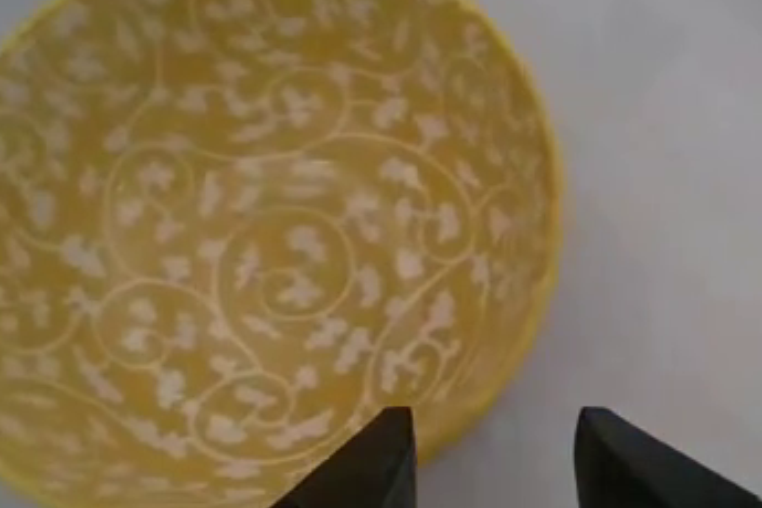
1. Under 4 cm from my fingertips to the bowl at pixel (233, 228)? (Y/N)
N
